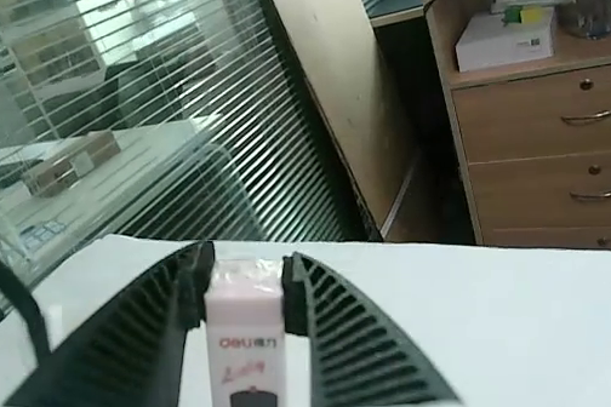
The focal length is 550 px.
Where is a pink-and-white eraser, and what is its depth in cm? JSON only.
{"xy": [244, 376], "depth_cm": 13.0}
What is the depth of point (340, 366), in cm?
9.1
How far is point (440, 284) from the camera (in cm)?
47.9
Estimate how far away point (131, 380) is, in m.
0.087
